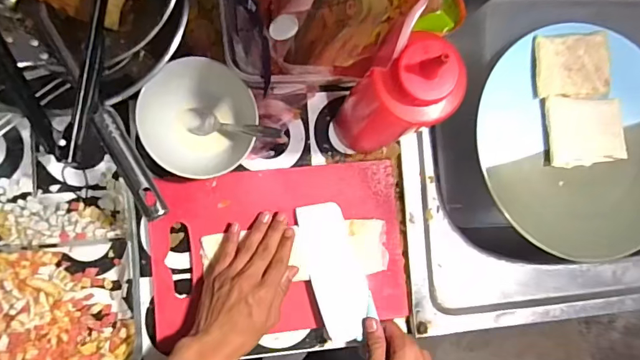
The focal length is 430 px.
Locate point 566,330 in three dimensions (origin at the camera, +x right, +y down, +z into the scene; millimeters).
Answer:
(804, 490, 1414)

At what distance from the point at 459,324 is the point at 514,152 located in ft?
0.692

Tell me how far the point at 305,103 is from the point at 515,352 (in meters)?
1.254

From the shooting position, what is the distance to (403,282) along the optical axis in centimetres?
50.3

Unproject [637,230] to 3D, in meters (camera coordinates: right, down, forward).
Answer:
(0.354, 0.057, 0.483)

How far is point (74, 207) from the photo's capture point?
468 mm

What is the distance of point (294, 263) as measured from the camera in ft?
1.595

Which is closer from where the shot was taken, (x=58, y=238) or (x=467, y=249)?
(x=58, y=238)

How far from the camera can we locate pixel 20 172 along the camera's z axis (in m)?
0.463

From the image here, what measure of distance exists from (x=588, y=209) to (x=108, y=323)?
54.1 centimetres

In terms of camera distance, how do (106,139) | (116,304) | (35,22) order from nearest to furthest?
(106,139), (35,22), (116,304)

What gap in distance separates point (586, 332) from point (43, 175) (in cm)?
158.3

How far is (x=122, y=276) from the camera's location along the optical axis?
1.536ft

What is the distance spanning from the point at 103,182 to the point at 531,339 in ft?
4.564

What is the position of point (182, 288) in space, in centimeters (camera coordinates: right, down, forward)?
(-15.2, 12.0, 48.1)

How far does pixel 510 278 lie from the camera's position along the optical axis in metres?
0.529

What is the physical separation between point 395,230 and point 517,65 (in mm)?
227

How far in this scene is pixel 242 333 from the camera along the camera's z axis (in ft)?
1.406

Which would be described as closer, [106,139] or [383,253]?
[106,139]

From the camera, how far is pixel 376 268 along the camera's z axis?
0.500 metres

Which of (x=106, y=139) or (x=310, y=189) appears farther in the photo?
(x=310, y=189)

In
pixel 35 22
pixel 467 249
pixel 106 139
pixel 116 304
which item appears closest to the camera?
pixel 106 139

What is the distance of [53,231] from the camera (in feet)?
1.477
